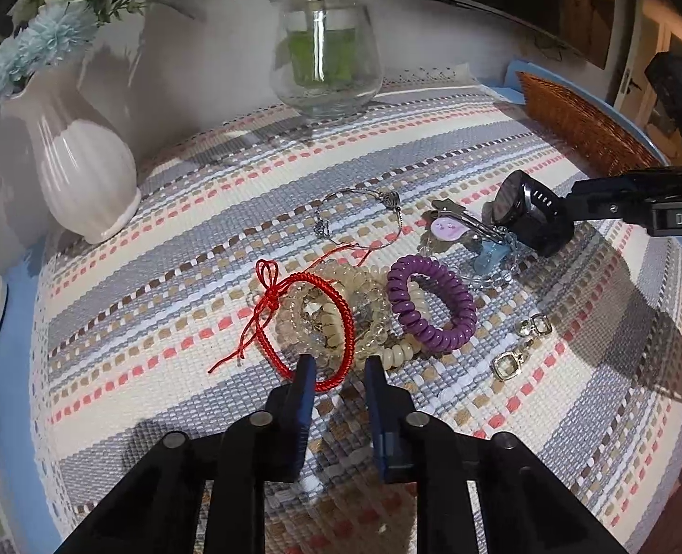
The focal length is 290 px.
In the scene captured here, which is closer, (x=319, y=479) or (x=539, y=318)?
(x=319, y=479)

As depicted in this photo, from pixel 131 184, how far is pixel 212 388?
0.203 meters

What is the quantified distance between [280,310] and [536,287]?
0.162 metres

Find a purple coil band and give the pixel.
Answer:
(431, 307)

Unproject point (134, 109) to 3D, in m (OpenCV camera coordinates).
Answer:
(-0.244, -0.201, 0.234)

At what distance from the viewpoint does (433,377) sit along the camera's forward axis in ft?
0.437

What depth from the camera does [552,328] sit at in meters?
0.141

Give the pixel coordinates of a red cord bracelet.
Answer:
(344, 323)

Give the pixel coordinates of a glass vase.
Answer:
(326,56)

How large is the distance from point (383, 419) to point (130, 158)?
0.927 feet

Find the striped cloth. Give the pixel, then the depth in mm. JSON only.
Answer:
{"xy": [514, 398], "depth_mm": 122}

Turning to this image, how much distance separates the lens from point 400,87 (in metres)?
0.368

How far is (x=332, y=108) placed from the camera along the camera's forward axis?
28.7 centimetres

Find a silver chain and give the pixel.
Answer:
[363,218]

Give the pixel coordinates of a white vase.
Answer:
(84, 182)

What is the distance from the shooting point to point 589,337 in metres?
0.136

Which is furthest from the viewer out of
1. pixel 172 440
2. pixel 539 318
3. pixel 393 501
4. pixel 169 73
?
pixel 169 73

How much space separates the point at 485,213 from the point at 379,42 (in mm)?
335

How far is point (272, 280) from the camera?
0.168 metres

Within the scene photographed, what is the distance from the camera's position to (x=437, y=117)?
30.2 cm

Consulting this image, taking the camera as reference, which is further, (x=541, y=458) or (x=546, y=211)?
(x=546, y=211)

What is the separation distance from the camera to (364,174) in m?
0.229

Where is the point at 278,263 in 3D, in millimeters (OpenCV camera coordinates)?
(-39, -9, 177)
